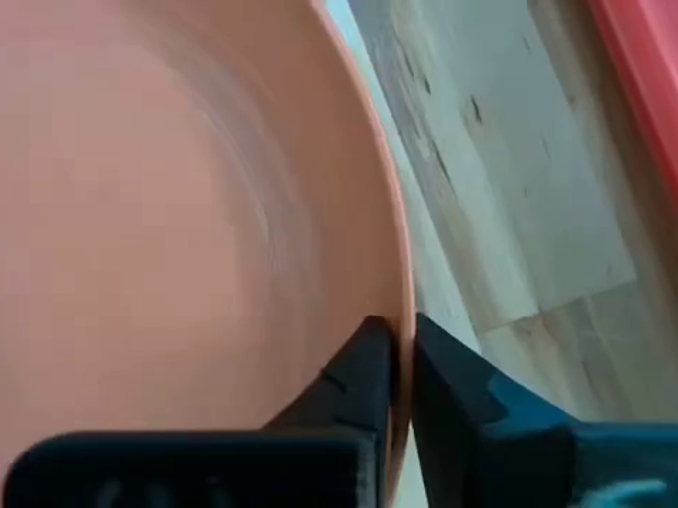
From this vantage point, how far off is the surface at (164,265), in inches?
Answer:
about 5.4 in
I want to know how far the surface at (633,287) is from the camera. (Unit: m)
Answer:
about 0.116 m
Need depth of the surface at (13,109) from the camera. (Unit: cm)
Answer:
about 13.6 cm
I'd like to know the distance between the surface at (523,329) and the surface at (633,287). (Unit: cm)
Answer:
about 3.0 cm
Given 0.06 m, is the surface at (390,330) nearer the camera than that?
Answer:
no
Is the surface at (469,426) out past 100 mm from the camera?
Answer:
no
